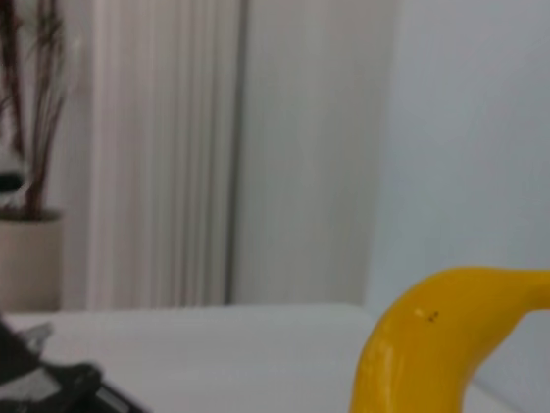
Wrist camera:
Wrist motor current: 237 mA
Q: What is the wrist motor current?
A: 237 mA
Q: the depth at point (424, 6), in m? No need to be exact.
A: 0.7
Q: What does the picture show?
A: A glossy yellow curved object stands near a white surface, with a potted plant, pale curtain-like folds and plain walls blurred behind, and part of a dark device at the lower left.
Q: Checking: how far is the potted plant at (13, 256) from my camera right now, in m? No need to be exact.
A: 1.9
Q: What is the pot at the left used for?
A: It is used to hold a growing or decorative plant.
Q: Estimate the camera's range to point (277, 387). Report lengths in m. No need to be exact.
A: 0.5
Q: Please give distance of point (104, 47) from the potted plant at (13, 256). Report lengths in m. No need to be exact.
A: 0.8
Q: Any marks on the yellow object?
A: Yes, it has a few small dark specks on its glossy surface.
